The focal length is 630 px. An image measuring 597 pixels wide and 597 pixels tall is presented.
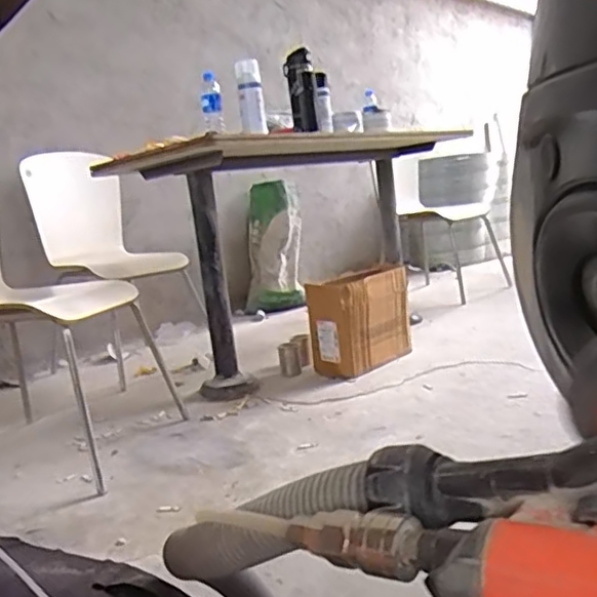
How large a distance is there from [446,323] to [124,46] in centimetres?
163.9

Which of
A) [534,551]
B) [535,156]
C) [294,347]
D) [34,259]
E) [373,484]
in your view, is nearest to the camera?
[534,551]

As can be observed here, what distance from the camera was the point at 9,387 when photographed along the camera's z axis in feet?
6.925

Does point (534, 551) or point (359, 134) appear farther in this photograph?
point (359, 134)

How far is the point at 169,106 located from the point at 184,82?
5.60 inches

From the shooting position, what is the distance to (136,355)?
231.4cm

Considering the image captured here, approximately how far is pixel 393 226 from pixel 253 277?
2.596 feet

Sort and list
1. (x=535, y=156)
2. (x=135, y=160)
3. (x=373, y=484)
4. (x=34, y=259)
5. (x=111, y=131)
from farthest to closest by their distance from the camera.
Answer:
(x=111, y=131)
(x=34, y=259)
(x=135, y=160)
(x=535, y=156)
(x=373, y=484)

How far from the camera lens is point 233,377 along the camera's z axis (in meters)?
1.825

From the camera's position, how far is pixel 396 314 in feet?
6.292

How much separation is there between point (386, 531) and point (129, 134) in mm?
2405

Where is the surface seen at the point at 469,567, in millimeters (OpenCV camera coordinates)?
(62, 98, 231)

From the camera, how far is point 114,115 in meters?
2.433

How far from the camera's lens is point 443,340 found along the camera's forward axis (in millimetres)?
2163

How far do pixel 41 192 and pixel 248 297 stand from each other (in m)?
0.972

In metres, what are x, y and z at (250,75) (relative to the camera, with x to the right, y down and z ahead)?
(-0.120, -0.560, 1.588)

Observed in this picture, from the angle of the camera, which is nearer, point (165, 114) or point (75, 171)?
point (75, 171)

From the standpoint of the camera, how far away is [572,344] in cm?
49.4

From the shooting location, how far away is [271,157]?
6.006 ft

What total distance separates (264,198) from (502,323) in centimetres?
119.0

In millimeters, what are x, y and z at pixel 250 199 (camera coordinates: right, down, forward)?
(-215, -447, 2855)

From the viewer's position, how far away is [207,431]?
156.3cm

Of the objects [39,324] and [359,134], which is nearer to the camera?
[359,134]
